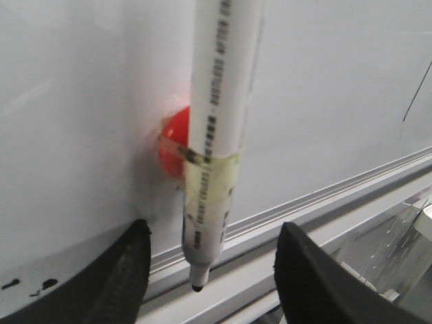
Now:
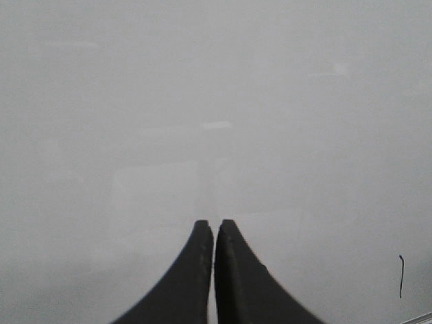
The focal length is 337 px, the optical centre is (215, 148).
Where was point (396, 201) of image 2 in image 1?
out of view
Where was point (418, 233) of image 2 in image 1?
out of view
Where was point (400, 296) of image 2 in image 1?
[404, 119]
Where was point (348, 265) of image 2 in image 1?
[384, 22]
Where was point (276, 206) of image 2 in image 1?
out of view
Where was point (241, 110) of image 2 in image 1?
out of view
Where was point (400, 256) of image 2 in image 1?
out of view
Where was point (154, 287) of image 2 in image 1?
on the gripper
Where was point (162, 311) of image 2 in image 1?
on the gripper
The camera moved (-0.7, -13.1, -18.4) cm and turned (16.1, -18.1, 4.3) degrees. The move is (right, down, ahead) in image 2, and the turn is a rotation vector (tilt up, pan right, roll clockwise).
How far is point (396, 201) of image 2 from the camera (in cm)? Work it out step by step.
In image 1: out of view, so can't triangulate
Depth ≈ 31.7 cm
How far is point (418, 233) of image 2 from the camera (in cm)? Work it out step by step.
In image 1: out of view, so can't triangulate
Depth ≈ 34.2 cm
